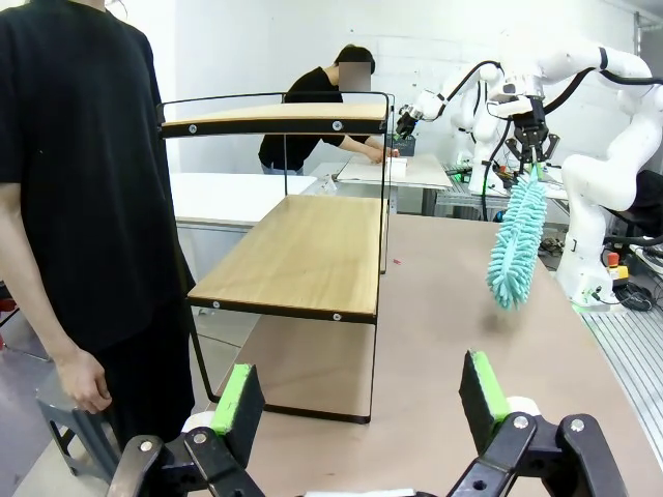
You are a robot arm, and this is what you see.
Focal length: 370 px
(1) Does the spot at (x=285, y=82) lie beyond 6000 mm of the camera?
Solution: nope
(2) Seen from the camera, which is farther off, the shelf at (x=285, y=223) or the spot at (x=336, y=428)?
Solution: shelf at (x=285, y=223)
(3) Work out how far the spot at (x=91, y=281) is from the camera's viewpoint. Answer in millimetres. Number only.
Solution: 498
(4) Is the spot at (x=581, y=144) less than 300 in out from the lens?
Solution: yep
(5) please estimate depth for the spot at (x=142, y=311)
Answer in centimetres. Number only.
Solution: 60.0
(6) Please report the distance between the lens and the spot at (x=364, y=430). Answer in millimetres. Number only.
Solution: 414
